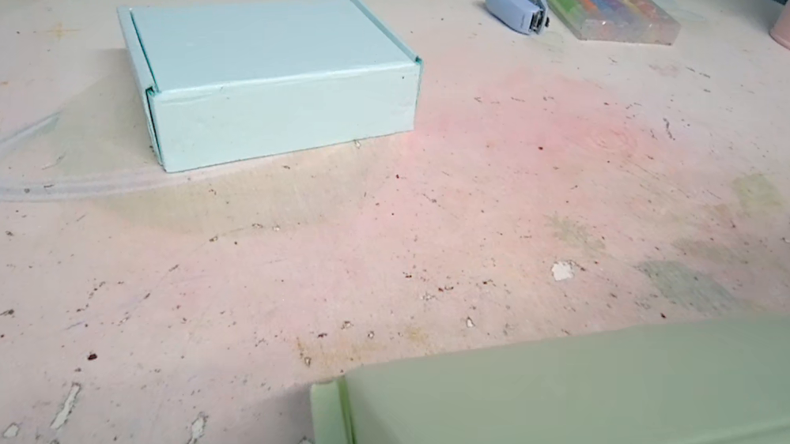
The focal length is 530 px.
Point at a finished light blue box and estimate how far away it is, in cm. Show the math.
Location: (274, 77)
Edge pixels: (140, 91), (405, 45)
Span in the image = √((405 - 140)² + (91 - 45)²) = 269 px
True span ≈ 15.3 cm
Distance = focal length · true span / span in the image = 530 · 15.3 / 269 = 30.1 cm
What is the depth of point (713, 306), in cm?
25.9
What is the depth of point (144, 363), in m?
0.200
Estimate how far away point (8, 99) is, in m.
0.314
